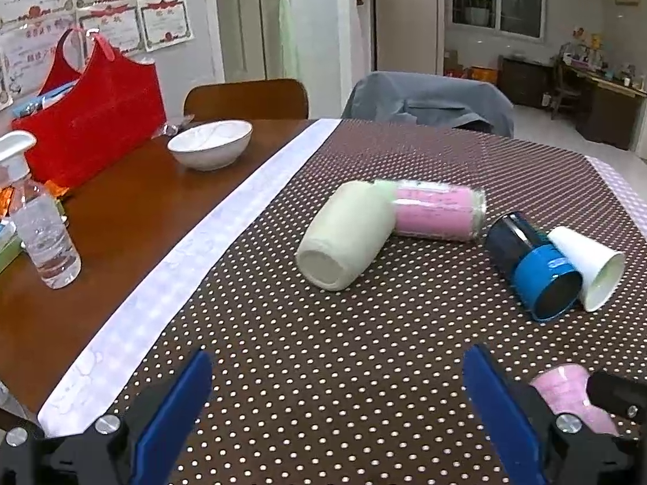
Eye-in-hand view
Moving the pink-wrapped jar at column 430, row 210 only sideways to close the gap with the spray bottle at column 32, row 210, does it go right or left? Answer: left
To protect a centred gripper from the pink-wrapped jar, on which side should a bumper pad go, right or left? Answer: right
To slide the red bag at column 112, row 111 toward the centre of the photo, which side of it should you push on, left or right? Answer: left
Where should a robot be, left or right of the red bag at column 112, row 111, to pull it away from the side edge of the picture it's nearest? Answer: right
